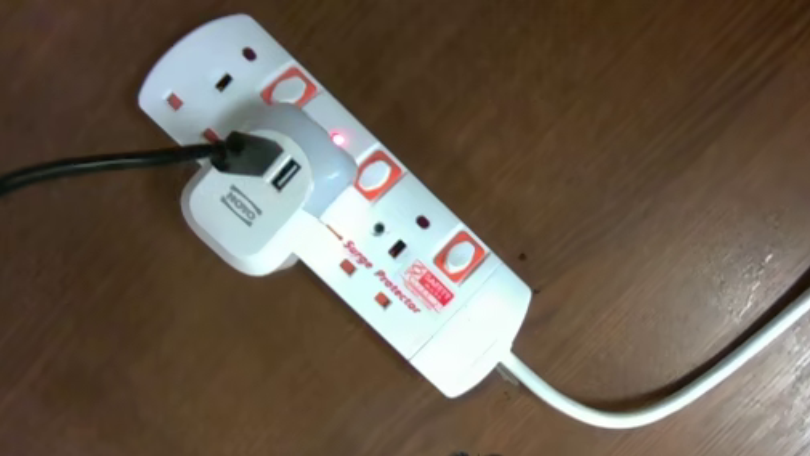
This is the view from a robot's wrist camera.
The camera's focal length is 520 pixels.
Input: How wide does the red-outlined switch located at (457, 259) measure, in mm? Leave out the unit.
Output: 21
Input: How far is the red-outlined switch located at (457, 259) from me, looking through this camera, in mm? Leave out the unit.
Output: 246
